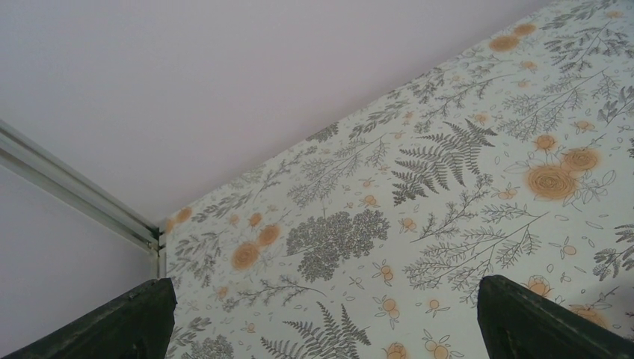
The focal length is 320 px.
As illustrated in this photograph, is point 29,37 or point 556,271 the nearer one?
point 556,271

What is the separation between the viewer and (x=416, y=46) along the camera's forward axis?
1.645 ft

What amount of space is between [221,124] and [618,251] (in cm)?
47.2

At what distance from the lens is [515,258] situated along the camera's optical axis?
30.4cm

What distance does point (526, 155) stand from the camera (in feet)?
1.194

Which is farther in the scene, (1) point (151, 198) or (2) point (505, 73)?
(1) point (151, 198)

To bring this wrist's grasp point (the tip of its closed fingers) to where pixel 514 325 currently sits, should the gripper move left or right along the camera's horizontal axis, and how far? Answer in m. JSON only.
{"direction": "right", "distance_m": 0.045}

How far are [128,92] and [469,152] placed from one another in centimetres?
43.4

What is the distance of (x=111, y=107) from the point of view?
412 millimetres

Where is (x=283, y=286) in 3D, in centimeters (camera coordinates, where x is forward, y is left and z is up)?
(37.6, 4.0, -12.5)

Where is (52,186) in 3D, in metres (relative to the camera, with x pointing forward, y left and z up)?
(0.416, 0.345, -0.010)

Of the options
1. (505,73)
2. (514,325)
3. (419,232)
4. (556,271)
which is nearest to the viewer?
(514,325)

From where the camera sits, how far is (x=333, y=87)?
0.501 m

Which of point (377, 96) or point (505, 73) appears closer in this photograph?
point (505, 73)

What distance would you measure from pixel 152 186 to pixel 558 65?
60.8 cm

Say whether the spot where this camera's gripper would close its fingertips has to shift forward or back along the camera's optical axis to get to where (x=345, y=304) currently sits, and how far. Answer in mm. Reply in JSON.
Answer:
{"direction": "forward", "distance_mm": 242}

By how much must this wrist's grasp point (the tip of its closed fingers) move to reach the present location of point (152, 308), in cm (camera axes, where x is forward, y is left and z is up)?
(-1.1, 4.5, 0.0)

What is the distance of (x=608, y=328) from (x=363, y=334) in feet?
0.642

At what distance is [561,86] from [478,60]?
12.4cm

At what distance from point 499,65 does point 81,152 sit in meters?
0.602

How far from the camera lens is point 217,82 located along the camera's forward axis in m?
0.439

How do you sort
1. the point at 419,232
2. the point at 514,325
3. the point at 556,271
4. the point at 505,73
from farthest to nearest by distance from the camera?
the point at 505,73
the point at 419,232
the point at 556,271
the point at 514,325

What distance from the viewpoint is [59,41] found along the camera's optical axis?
0.350 m

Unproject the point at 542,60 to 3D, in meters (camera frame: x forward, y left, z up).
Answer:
(0.443, -0.310, 0.162)

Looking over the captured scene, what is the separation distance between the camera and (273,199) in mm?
468

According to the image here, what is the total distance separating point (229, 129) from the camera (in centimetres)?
48.7

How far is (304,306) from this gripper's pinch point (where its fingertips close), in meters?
0.277
